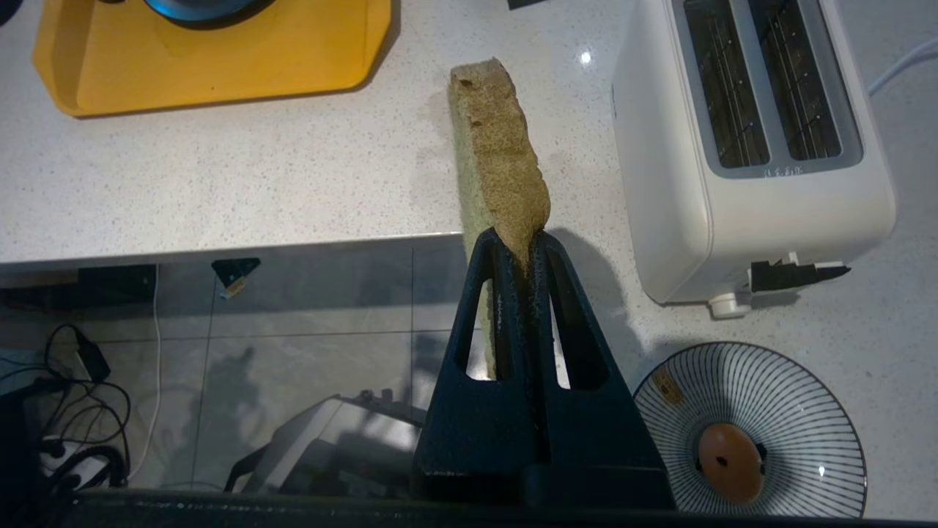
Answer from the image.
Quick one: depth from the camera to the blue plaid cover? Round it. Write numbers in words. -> blue plaid cover not visible
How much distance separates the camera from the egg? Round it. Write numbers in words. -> thirty-five centimetres
